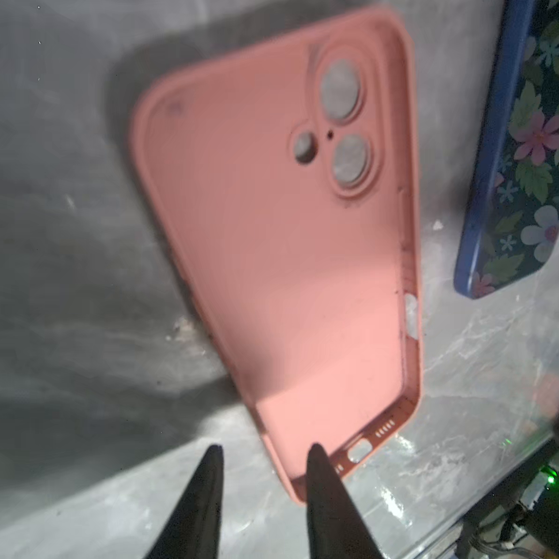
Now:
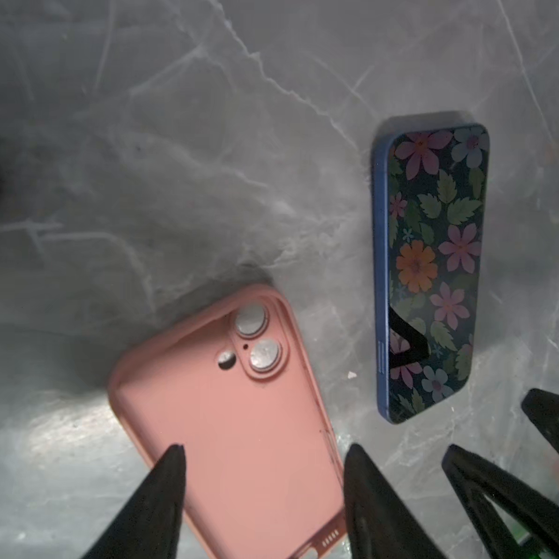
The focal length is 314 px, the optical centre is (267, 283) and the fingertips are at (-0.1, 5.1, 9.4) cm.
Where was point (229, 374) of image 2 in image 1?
[306, 173]
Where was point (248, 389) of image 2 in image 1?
[325, 203]
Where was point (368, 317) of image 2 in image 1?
[470, 143]
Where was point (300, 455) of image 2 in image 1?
[369, 322]
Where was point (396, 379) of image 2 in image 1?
[484, 242]
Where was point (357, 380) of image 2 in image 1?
[441, 235]
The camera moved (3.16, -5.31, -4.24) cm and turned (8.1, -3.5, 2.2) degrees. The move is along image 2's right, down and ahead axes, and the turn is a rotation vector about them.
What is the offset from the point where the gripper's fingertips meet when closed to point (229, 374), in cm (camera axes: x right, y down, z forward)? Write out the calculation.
Match in image 1: (306, 173)
Lens distortion: small
Without the rotation = (306, 173) rotated by (-8.1, 3.5, -2.2) degrees = (320, 218)
Disparity in y = 218 - 374 = -156 px
Pixels from centre = 218 - 283 = -65 px
Depth = (focal length * move down - pixels from centre * move ahead) / disparity = (314 * (-5.31) - (-65) * (-4.24)) / (-156) = (-1667.34 - 275.6) / (-156) = -1942.94 / (-156) = 12.5 cm
Right of the camera ~ -1.5 cm
Down from the camera ~ 3.4 cm
Offset = (right, down, depth) - fingertips = (-1.5, 3.4, 12.5) - (-0.1, 5.1, 9.4) = (-1.4, -1.7, 3.1) cm
If I closed now, would that point be between the fingertips? no
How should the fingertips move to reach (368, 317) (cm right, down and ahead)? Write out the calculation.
Match in image 1: (470, 143)
Lens distortion: small
Without the rotation = (470, 143) rotated by (-8.1, 3.5, -2.2) degrees = (482, 181)
Disparity in y = 181 - 317 = -136 px
Pixels from centre = 181 - 283 = -102 px
Depth = (focal length * move down - pixels from centre * move ahead) / disparity = (314 * (-5.31) - (-102) * (-4.24)) / (-136) = (-1667.34 - 432.48) / (-136) = -2099.82 / (-136) = 15.4 cm
Right of the camera = (x - centre x) * depth / focal length = (368 - 267) * 15.4 / 314 = 5.0 cm
Down from the camera = (y - centre y) * depth / focal length = (317 - 283) * 15.4 / 314 = 1.7 cm
Offset = (right, down, depth) - fingertips = (5.0, 1.7, 15.4) - (-0.1, 5.1, 9.4) = (5.1, -3.4, 6.0) cm
If I closed now, would that point be between the fingertips? no
